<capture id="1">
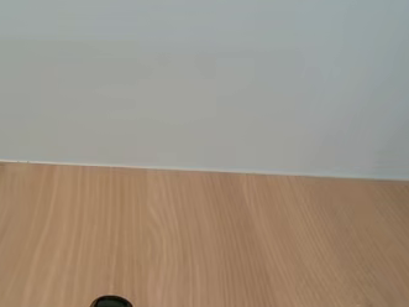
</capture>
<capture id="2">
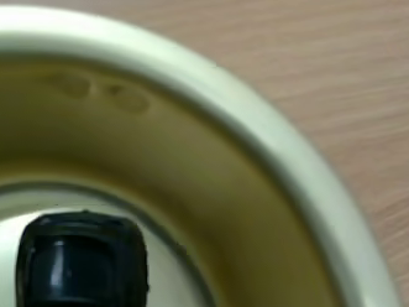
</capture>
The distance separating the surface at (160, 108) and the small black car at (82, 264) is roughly 44 mm.
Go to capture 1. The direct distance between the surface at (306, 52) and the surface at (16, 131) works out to 247 mm.
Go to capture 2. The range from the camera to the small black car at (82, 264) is 96 mm.
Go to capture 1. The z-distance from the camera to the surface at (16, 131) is 402 mm.
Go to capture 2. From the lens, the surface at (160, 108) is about 121 mm away.
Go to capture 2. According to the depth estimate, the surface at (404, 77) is 215 mm from the camera.
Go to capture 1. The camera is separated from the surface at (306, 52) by 398 mm.
